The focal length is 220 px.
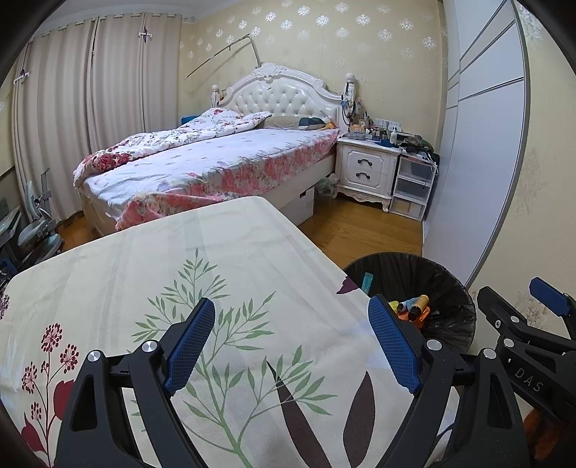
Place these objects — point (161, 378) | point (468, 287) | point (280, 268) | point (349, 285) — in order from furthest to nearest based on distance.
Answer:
point (468, 287)
point (280, 268)
point (349, 285)
point (161, 378)

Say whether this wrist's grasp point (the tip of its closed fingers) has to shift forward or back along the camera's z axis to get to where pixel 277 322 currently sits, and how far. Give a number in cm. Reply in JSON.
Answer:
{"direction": "forward", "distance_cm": 8.8}

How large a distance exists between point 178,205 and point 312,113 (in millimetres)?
1877

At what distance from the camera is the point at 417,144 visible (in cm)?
143.5

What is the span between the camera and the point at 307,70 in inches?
70.44

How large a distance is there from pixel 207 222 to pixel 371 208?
5.586 feet

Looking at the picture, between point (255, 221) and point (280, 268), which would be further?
point (255, 221)

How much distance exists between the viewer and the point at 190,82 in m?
2.38

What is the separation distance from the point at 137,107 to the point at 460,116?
3.27m

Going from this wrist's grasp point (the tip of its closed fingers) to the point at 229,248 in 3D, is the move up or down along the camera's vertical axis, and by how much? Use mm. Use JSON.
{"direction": "up", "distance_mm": 25}

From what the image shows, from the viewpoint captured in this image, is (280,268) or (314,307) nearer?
(314,307)

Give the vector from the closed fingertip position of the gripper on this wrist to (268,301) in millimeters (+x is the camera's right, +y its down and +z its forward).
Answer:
(-25, 32, 110)

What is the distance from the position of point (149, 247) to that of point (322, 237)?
4.061 ft

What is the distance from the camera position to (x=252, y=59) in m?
1.95

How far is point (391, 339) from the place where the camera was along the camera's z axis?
0.276ft

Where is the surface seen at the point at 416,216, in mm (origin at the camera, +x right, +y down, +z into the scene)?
(1084, -219, 1694)

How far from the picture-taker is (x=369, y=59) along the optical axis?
1.46m

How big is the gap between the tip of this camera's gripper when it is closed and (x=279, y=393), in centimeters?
9.7

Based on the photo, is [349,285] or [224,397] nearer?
[224,397]

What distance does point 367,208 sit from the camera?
1822 millimetres

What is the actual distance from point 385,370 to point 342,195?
6.290ft

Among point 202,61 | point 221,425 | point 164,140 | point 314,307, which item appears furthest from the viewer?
point 202,61

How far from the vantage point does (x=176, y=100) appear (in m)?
2.39

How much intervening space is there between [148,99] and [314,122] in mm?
2245

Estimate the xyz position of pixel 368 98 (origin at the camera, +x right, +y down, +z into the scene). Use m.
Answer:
(0.735, -1.377, 1.701)

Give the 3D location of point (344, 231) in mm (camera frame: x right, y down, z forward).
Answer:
(377, -74, 1534)

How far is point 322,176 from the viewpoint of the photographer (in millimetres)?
1667
